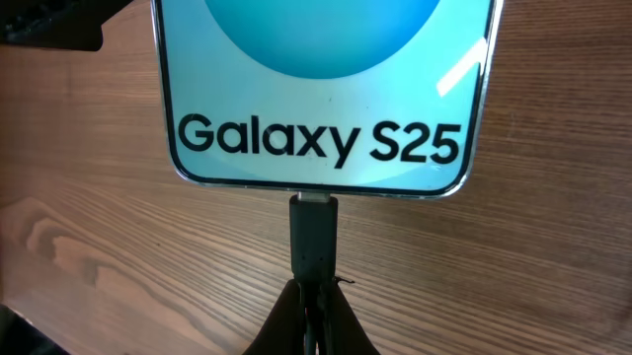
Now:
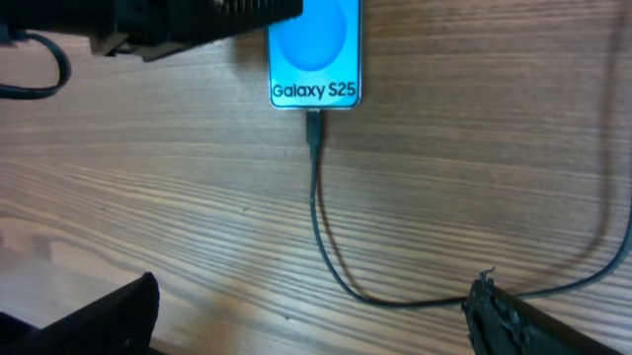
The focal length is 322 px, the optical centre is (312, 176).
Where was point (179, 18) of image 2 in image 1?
moved
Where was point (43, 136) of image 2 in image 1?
[119, 170]
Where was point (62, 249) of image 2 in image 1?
[109, 276]
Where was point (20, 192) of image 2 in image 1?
[83, 216]
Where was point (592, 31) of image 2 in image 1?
out of view
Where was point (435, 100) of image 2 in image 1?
[505, 195]
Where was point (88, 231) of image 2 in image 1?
[138, 262]
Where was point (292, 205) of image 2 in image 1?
[349, 272]
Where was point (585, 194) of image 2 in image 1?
out of view
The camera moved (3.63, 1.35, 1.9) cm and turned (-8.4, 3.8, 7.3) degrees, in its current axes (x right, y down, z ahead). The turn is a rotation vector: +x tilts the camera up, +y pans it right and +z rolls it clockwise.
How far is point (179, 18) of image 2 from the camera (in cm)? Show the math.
Same point in image 1: it moved, so can't triangulate
Depth ≈ 13.2 cm
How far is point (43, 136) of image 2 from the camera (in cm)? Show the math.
Same point in image 1: (119, 170)
Lens distortion: small
With the camera's turn undone = (119, 170) rotated by (8.4, -3.8, -7.3) degrees = (85, 149)
Shift in x = 85 - 43 = 42 px
Pixels from centre = 85 - 312 = -227 px
Depth = (focal length * move right - pixels from centre * move ahead) / shift = (322 * 3.63 - (-227) * 1.9) / 42 = (1168.86 - (-431.3)) / 42 = 1600.16 / 42 = 38.1 cm
